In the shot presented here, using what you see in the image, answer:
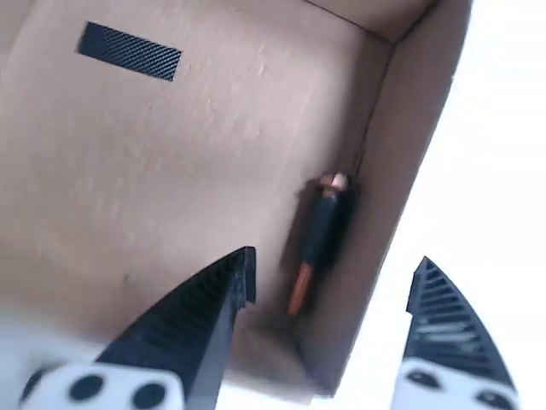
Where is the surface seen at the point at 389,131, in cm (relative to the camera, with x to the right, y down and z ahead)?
(4.9, -3.3, 17.3)

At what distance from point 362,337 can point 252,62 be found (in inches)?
5.57

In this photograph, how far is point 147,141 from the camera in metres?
0.190

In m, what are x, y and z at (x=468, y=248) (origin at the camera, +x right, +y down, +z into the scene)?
(0.101, 0.023, 0.207)

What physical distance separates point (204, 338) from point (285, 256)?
0.351ft

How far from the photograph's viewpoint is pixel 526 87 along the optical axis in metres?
0.216

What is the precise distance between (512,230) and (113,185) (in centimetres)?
20.9

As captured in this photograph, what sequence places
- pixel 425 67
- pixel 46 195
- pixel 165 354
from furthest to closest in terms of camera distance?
pixel 46 195, pixel 425 67, pixel 165 354

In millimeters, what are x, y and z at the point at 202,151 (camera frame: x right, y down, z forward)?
(-39, -27, 193)

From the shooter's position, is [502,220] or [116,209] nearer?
[116,209]

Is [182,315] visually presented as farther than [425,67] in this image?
No

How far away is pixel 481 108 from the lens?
21.3 cm

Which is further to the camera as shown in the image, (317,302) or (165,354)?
(317,302)

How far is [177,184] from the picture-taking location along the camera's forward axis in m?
0.191

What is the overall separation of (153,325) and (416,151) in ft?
0.356

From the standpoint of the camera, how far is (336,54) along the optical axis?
0.202m

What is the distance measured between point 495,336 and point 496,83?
0.453 ft

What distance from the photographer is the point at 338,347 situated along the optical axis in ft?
0.474

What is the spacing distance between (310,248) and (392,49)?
116 millimetres

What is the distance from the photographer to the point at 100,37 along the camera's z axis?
0.626ft

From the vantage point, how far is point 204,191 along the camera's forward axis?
192 mm

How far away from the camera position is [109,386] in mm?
71

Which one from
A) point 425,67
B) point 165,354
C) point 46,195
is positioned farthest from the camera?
point 46,195
